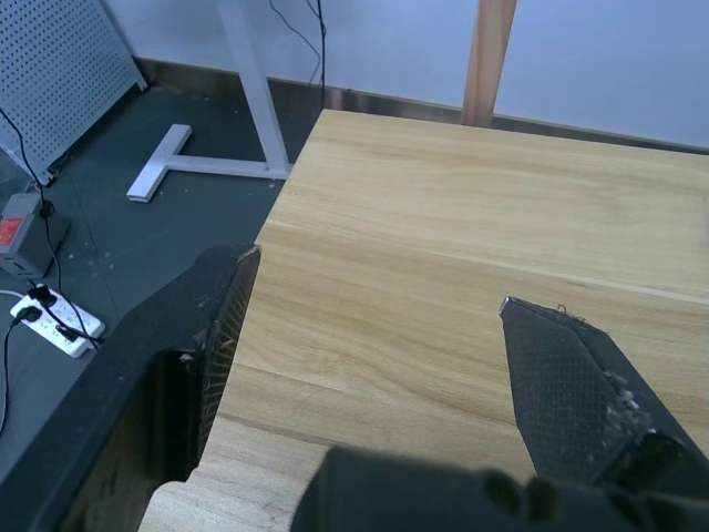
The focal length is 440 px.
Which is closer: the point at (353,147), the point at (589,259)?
The point at (589,259) is nearer.
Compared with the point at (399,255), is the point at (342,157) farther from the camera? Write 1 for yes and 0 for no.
1
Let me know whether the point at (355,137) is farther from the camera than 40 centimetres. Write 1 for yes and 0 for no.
0
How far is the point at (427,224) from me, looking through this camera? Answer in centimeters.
24.3 centimetres or so.
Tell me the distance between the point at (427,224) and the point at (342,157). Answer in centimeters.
Straight line: 8.8 centimetres.
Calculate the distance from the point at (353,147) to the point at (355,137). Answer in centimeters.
That's roughly 1.1 centimetres.
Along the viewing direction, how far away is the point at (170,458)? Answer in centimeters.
It's roughly 7.0 centimetres from the lens.
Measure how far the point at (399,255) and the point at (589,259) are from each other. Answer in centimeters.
Around 9.2 centimetres, point to point.
